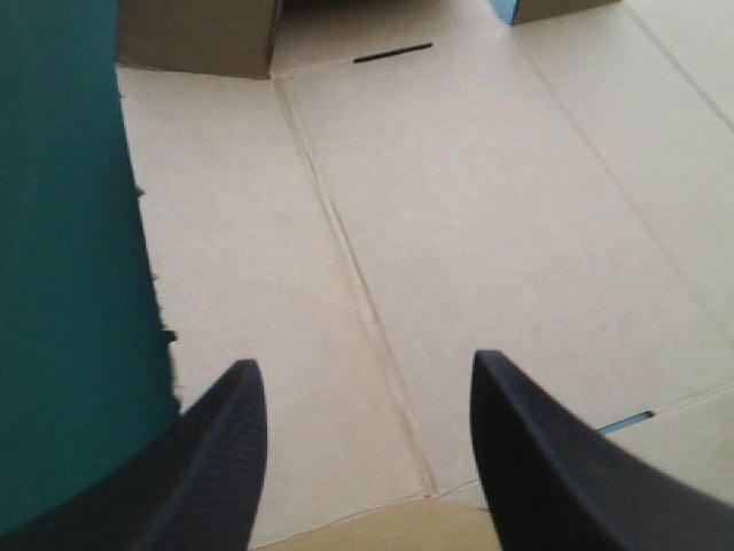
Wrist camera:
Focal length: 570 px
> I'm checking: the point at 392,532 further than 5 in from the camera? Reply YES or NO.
YES
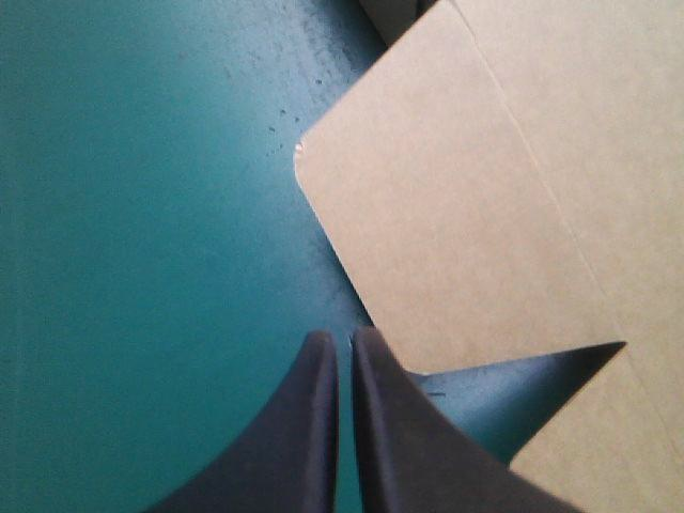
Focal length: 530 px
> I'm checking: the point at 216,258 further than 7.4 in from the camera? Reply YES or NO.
YES
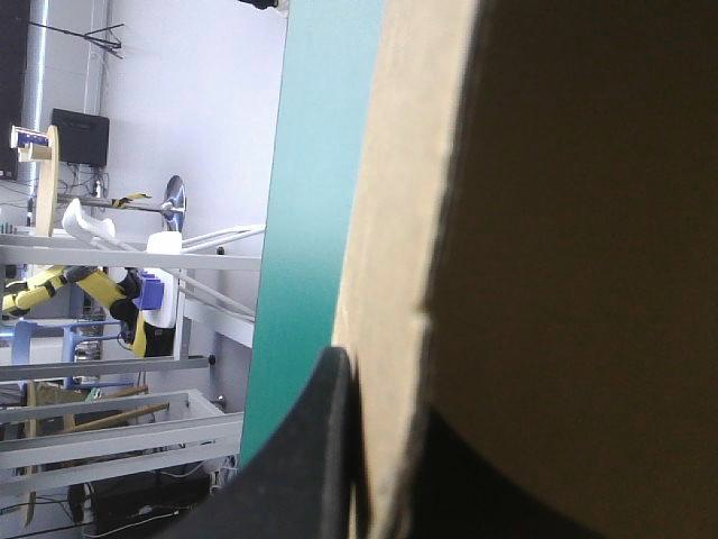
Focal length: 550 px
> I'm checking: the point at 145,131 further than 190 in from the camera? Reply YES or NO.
NO
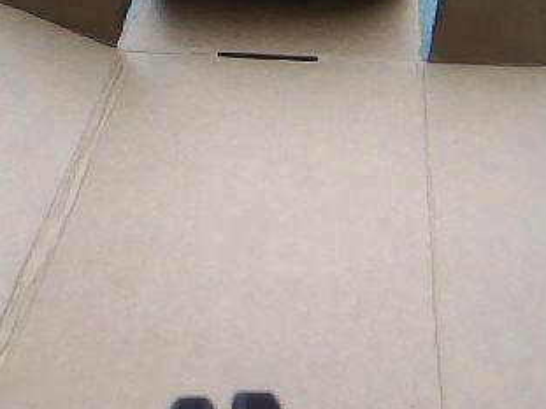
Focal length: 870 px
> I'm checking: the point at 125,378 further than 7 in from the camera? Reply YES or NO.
YES
